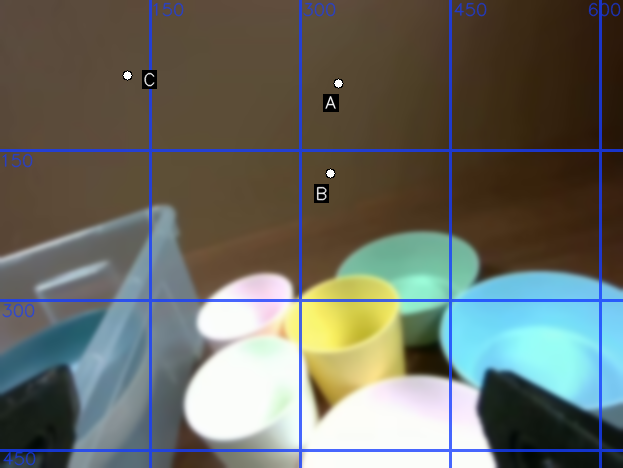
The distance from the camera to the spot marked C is 522 millimetres.
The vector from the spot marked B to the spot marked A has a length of 123 millimetres.
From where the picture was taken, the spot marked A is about 550 millimetres away.
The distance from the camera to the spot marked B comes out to 608 millimetres.
